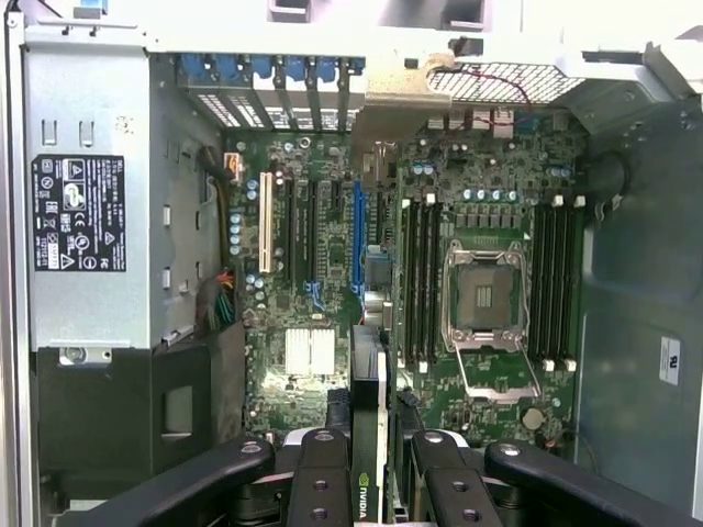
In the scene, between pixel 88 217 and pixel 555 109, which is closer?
pixel 88 217

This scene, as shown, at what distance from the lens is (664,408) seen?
0.288 m

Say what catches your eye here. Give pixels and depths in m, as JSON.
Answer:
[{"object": "open processor socket", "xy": [483, 298], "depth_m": 0.393}, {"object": "gpu", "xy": [370, 407], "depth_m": 0.126}]

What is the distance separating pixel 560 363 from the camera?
385 mm

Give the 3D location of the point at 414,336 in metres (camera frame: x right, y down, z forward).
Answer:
(0.058, 0.062, 0.393)

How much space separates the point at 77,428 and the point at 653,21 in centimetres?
56.8

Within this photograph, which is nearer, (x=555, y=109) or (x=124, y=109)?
(x=124, y=109)

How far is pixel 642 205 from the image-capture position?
318mm

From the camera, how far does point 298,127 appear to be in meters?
0.371

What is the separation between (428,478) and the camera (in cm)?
8.7

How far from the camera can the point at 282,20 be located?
0.365m

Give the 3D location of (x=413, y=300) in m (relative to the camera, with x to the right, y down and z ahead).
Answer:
(0.057, 0.029, 0.391)

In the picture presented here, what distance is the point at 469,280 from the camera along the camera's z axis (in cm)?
39.1

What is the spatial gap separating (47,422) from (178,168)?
0.169 metres

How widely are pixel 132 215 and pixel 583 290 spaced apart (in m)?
0.372

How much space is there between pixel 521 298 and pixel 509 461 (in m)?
0.325

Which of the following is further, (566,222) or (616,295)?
(566,222)

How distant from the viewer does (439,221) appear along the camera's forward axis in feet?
1.268
